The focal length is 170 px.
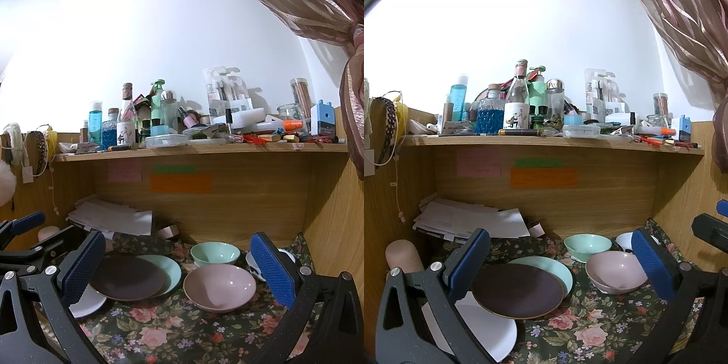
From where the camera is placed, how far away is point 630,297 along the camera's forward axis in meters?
0.29

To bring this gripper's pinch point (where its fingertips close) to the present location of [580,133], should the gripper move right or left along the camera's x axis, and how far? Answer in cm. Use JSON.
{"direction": "right", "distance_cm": 4.5}

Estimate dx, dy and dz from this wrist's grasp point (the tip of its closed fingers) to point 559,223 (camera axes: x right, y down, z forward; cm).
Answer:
(3.4, 10.5, 42.8)

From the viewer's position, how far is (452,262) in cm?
7.0

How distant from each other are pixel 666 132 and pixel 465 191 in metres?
0.61

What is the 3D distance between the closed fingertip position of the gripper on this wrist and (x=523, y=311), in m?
0.26

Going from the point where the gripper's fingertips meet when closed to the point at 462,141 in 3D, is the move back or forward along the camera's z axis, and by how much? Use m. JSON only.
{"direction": "forward", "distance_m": 0.147}

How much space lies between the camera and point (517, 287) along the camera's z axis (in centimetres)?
35.3

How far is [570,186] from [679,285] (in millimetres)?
489

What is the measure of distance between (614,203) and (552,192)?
0.723 feet

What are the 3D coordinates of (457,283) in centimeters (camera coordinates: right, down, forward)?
(-4.2, 4.7, 6.2)

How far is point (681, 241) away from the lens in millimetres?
397

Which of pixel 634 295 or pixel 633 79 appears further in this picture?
pixel 633 79

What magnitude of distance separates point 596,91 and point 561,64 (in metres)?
0.16

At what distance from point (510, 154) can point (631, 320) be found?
0.53 metres

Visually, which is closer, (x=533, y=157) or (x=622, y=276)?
(x=622, y=276)

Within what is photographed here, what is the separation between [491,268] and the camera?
410 millimetres

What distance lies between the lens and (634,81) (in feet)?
1.60

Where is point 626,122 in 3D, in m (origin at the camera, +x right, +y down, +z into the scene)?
(0.186, -0.140, 0.354)

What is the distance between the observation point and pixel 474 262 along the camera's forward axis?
8.2cm

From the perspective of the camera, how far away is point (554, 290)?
12.93 inches

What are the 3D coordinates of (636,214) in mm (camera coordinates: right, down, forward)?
(339, 124, 577)

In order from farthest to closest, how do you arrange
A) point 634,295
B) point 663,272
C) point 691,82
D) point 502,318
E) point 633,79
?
point 633,79 > point 691,82 > point 634,295 > point 502,318 > point 663,272

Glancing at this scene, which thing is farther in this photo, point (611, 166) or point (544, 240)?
point (611, 166)

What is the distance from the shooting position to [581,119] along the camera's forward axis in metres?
0.28

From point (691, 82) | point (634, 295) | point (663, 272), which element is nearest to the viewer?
point (663, 272)

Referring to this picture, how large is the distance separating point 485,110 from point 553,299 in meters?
0.41
